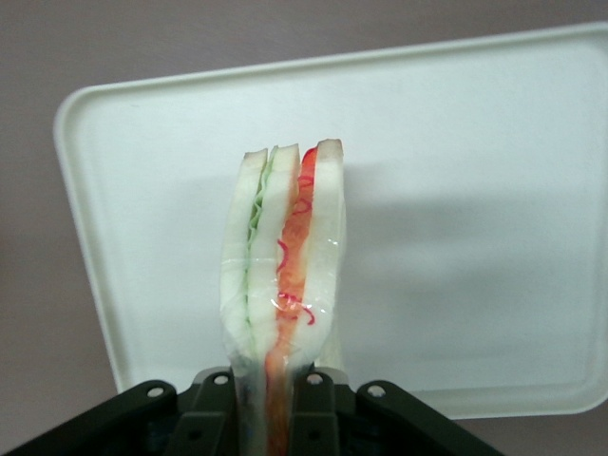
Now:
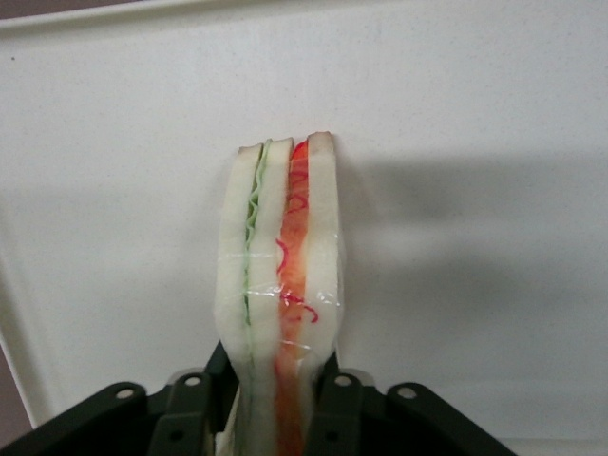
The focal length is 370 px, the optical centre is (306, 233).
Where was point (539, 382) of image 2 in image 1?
[524, 337]
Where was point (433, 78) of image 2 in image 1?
[437, 115]
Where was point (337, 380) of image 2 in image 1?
on the gripper
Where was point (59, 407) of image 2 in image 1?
[139, 381]
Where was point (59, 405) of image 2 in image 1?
[139, 379]
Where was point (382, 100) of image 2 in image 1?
[402, 130]
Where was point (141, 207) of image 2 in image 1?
[221, 211]
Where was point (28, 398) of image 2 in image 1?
[116, 373]
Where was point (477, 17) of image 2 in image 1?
[465, 76]
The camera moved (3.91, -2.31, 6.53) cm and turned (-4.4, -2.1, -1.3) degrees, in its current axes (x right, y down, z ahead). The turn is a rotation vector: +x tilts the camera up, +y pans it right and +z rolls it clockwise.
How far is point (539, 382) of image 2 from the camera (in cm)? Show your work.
Match in image 1: (524, 337)
Lens distortion: small
Without the rotation = (524, 337) rotated by (4.4, 2.1, 1.3) degrees = (536, 314)
Disparity in y = 314 − 382 = -68 px
Pixels from centre = 314 − 233 = 81 px
Depth = (focal length × move down − pixels from centre × move ahead) ÷ disparity = (370 × (-2.31) − 81 × 6.53) ÷ (-68) = (-854.7 − 528.93) ÷ (-68) = -1383.63 ÷ (-68) = 20.3 cm
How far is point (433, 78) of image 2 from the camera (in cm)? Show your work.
Match in image 1: (437, 115)
Lens distortion: small
Without the rotation = (437, 115) rotated by (4.4, 2.1, 1.3) degrees = (460, 84)
Disparity in x = 460 − 433 = 27 px
Pixels from centre = 460 − 306 = 154 px
Depth = (focal length × move right − pixels from centre × move ahead) ÷ disparity = (370 × 3.91 − 154 × 6.53) ÷ 27 = (1446.7 − 1005.62) ÷ 27 = 441.08 ÷ 27 = 16.3 cm
